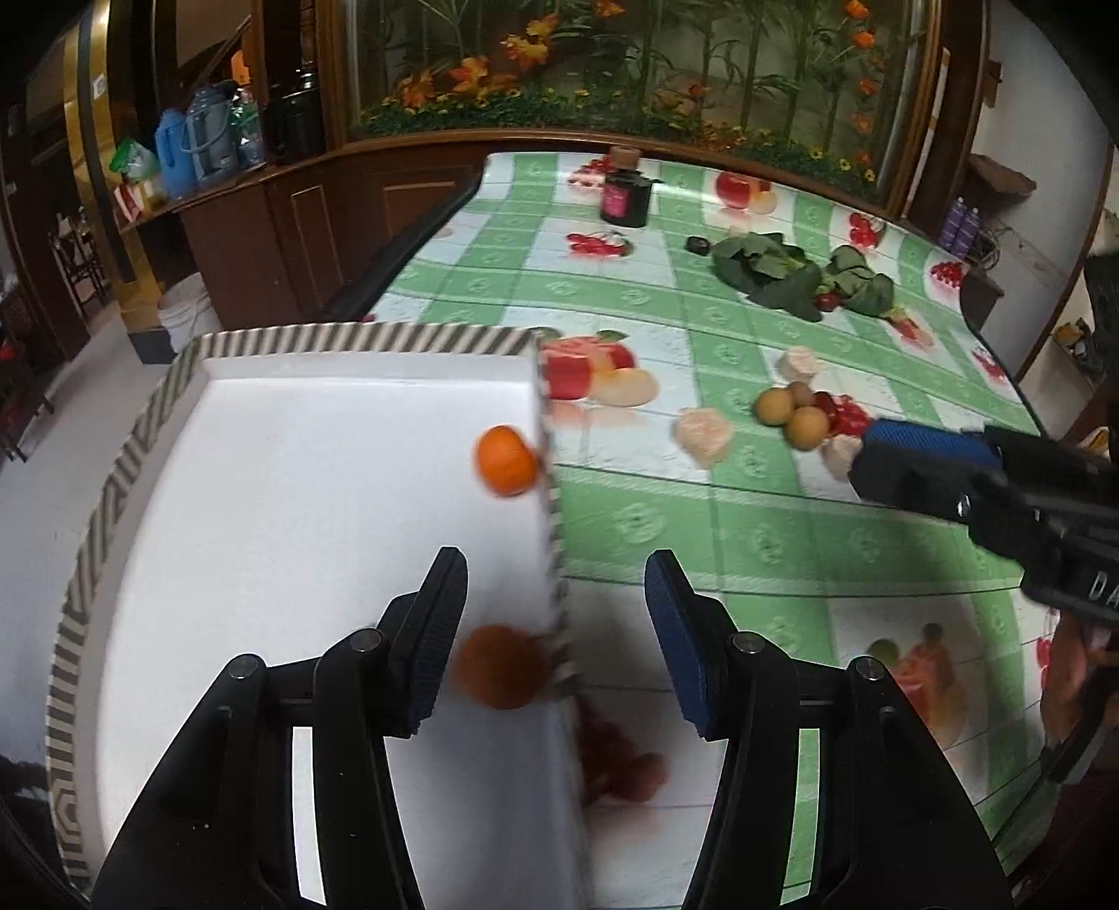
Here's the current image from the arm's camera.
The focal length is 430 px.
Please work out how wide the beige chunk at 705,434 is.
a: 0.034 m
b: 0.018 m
a
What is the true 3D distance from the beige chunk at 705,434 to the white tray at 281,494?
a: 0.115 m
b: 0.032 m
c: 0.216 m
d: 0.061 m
c
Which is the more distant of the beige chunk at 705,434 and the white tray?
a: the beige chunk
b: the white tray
a
